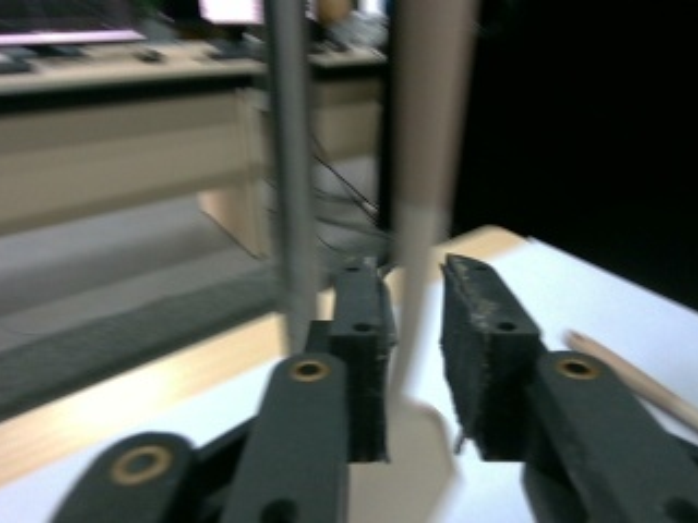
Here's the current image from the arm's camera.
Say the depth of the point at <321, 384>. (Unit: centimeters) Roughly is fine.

7 cm

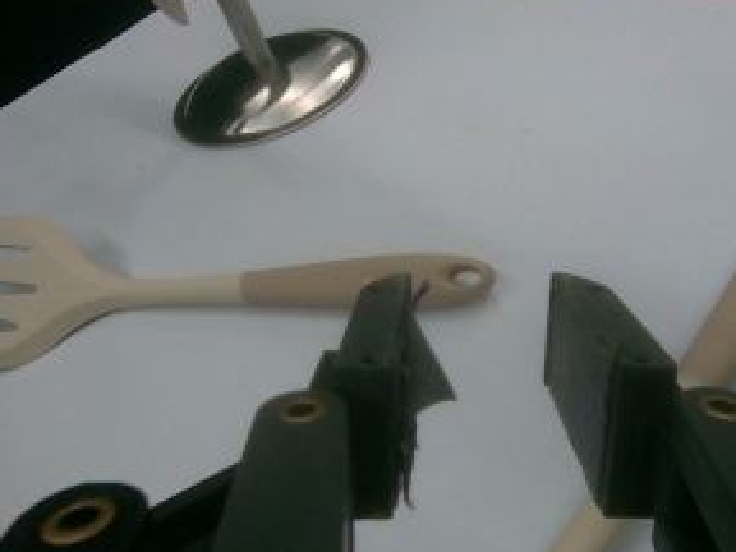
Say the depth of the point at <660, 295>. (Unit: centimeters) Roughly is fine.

21 cm

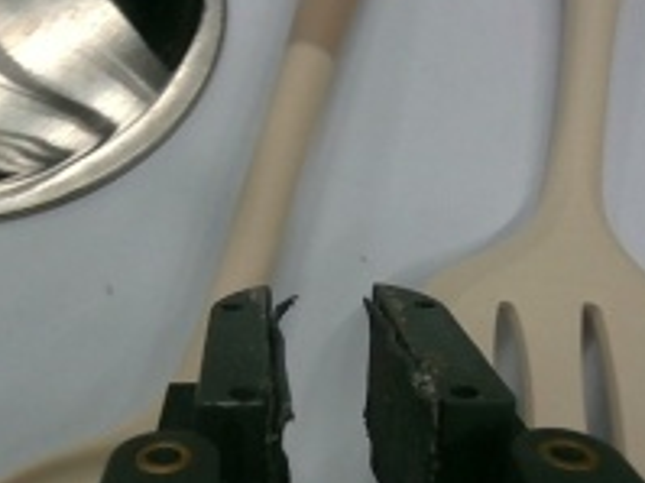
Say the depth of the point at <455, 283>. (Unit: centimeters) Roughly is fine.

18 cm

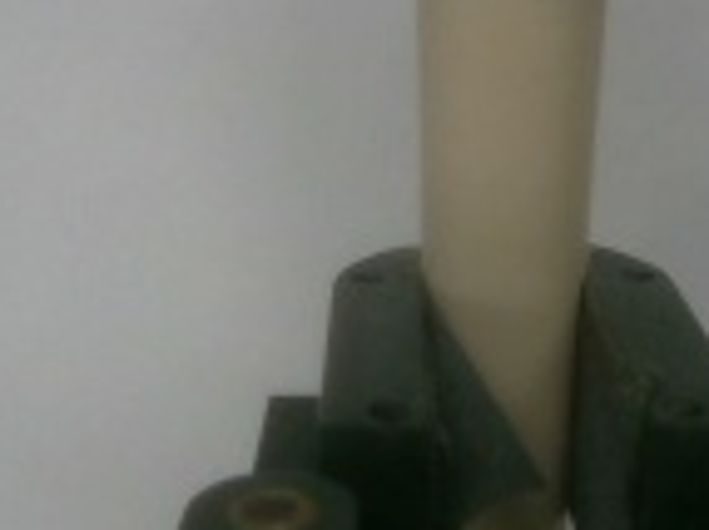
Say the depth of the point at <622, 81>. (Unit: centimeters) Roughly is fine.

15 cm

